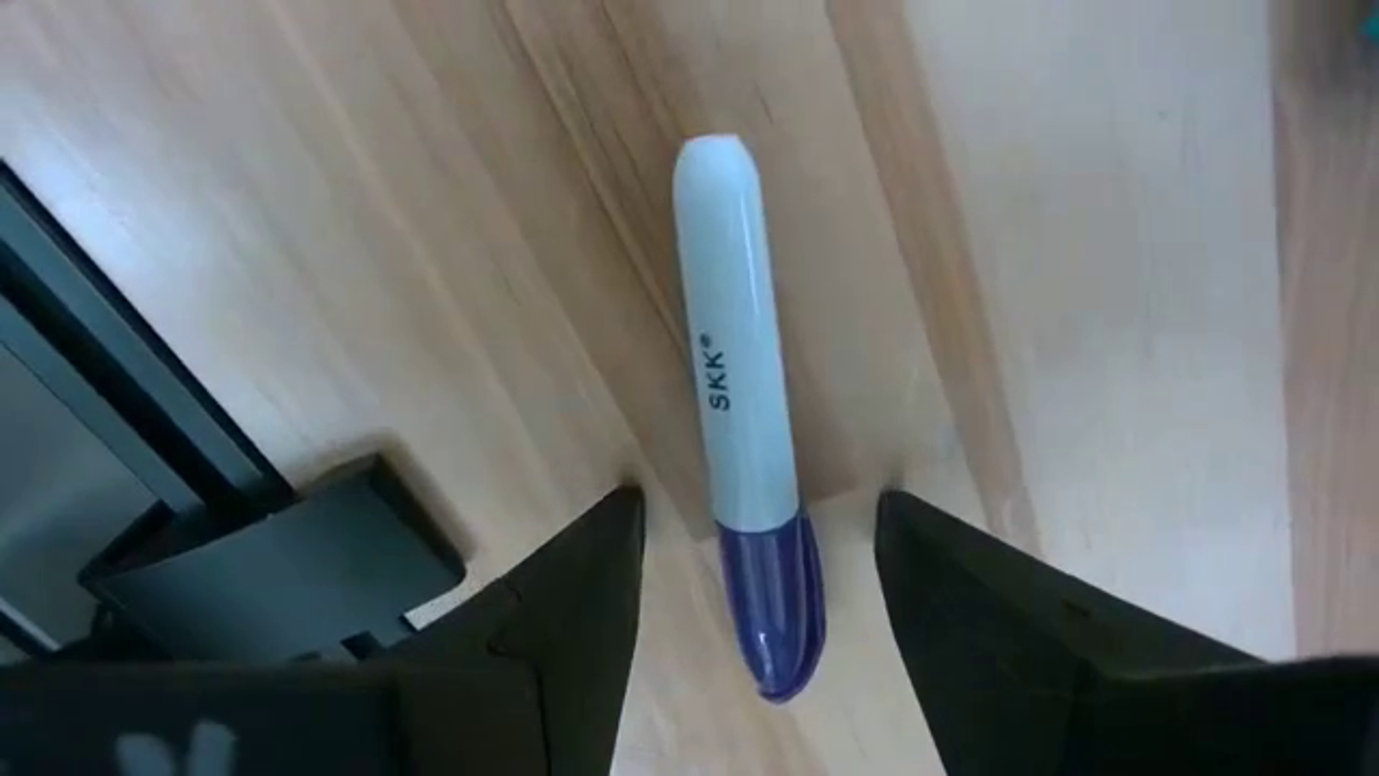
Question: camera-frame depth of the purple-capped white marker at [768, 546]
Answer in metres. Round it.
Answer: Depth: 0.09 m.

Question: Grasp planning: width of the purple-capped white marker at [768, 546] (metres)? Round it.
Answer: I'd put it at 0.01 m.

